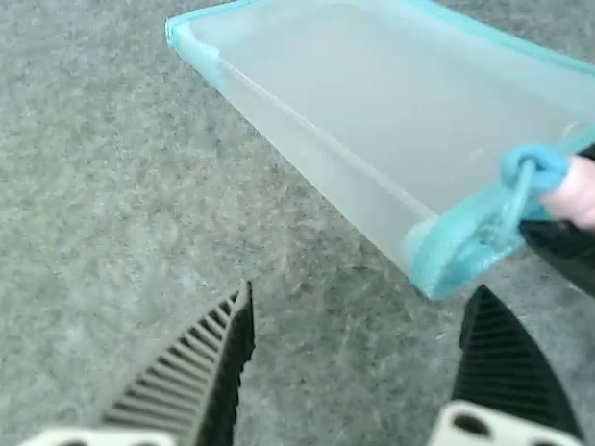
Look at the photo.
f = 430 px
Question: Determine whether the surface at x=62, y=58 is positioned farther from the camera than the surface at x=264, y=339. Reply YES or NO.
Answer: YES.

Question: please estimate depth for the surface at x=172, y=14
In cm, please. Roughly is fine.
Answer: 27 centimeters.

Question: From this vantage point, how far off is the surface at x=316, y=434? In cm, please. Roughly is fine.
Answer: 18 centimeters.

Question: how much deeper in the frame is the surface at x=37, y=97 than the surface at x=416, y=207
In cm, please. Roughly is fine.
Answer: 5 centimeters.

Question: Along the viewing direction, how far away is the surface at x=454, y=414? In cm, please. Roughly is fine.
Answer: 8 centimeters.

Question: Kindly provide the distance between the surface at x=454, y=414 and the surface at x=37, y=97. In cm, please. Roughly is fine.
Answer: 28 centimeters.

